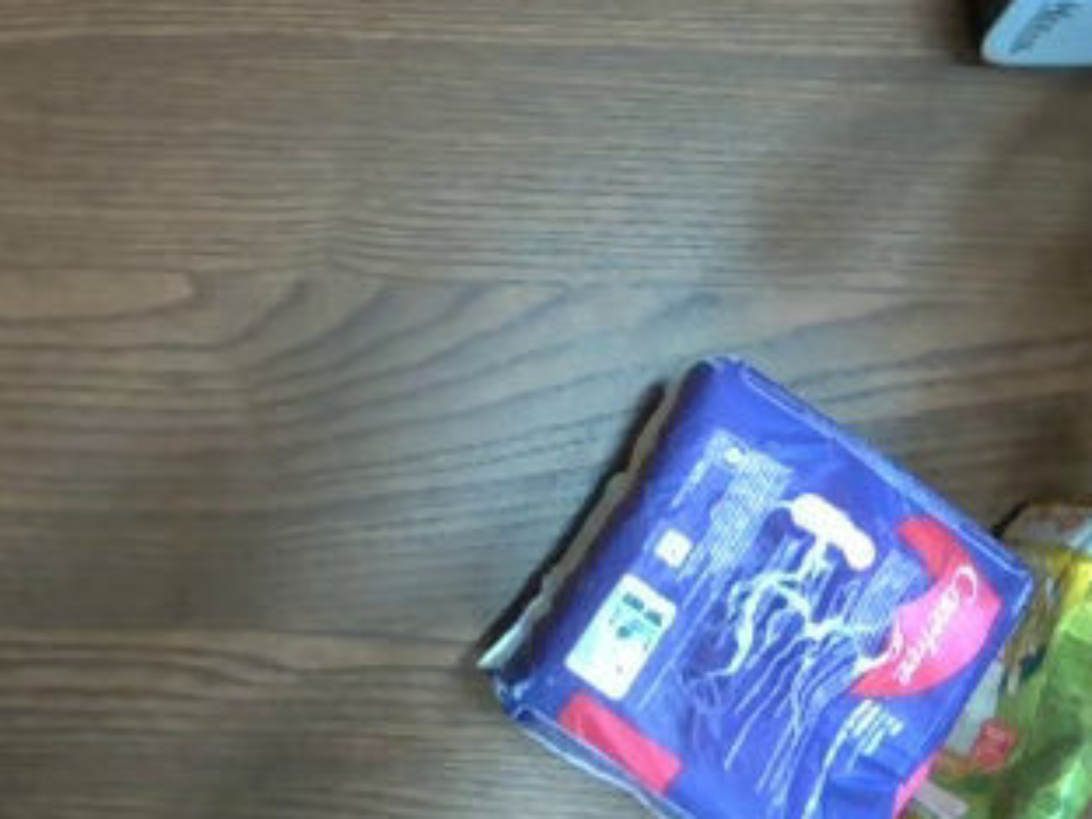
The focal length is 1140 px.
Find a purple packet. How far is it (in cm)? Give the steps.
Location: (747, 652)
Edges: (648, 807), (881, 458)
Span in the image = sqrt((881 - 648)^2 + (807 - 458)^2) = 420 px
Actual span: about 12.7 cm
Distance = focal length * actual span / span in the image = 1140 * 12.7 / 420 = 34.5 cm
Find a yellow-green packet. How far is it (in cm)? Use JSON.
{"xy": [1065, 694], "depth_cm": 35.0}
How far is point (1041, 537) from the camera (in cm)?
39.3
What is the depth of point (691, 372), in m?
0.37
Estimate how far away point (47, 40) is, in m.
0.41
